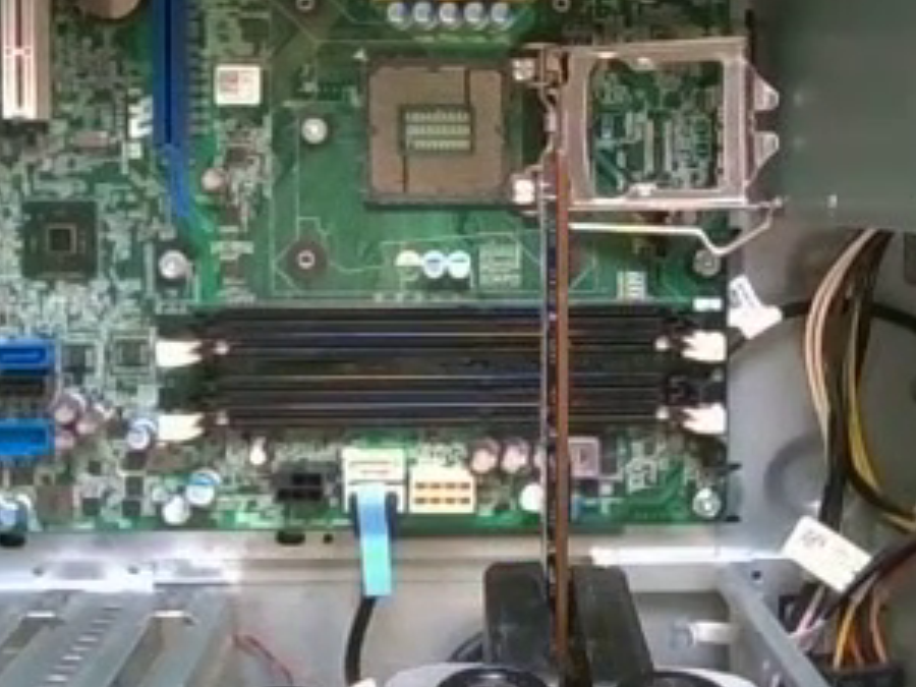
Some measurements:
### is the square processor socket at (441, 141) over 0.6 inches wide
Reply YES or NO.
YES

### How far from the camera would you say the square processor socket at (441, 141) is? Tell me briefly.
The distance from the camera to the square processor socket at (441, 141) is 35.3 centimetres.

